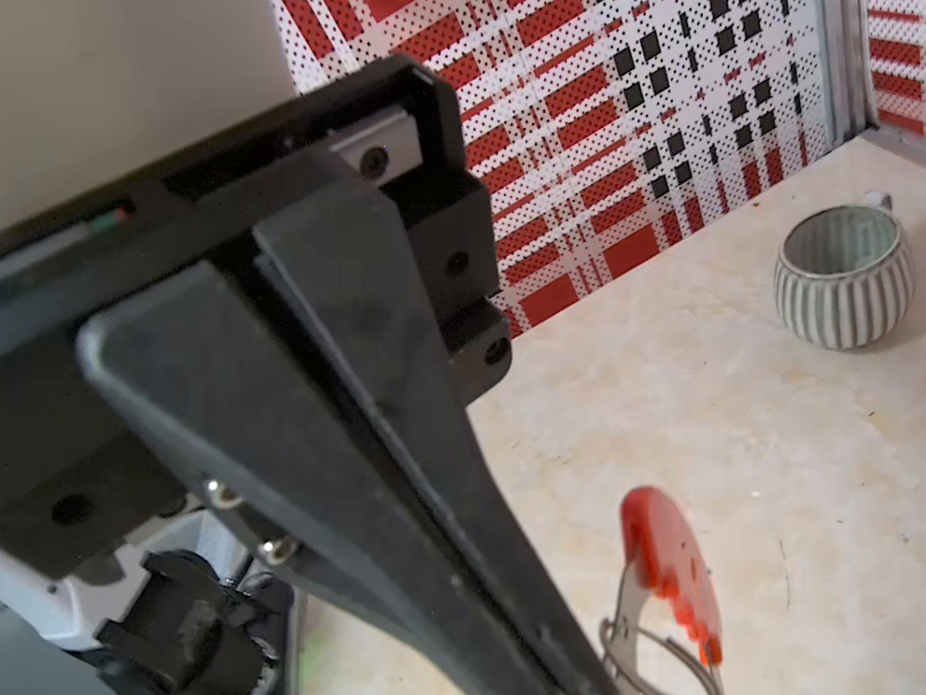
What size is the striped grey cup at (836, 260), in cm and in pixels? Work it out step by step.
True size ≈ 10.7 cm
Edge pixels: (819, 213), (866, 343)
Size in the image = √((866 - 819)² + (343 - 213)²) = 138 px
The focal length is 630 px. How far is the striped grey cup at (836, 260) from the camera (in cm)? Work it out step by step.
Depth = focal length · true size / size in the image = 630 · 10.7 / 138 = 48.8 cm
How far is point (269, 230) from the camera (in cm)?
9.1
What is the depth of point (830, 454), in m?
0.46
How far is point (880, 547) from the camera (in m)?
0.40
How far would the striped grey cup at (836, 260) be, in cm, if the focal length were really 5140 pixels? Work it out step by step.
Depth = focal length · true size / size in the image = 5140 · 10.7 / 138 = 398.5 cm
